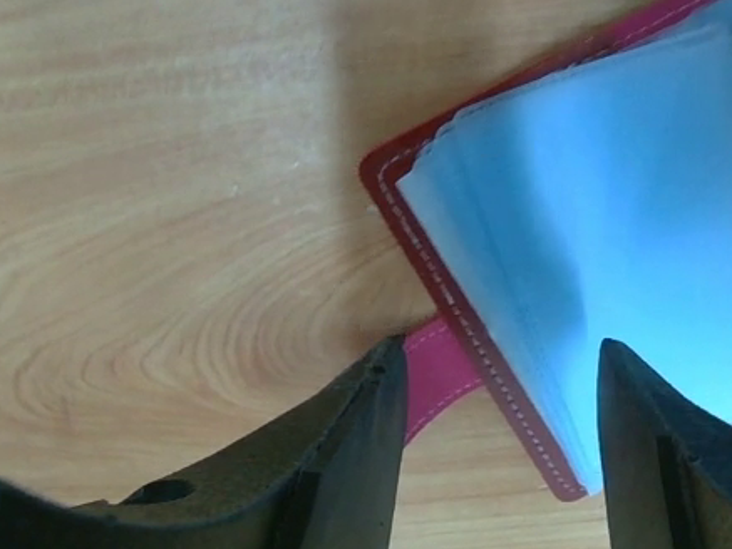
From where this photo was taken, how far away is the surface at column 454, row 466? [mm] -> 185 millimeters
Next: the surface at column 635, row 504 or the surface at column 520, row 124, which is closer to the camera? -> the surface at column 635, row 504
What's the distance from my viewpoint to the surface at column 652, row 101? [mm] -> 134 millimeters
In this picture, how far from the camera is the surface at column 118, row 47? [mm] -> 150 millimeters
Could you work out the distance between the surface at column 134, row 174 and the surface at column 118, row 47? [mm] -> 25 millimeters
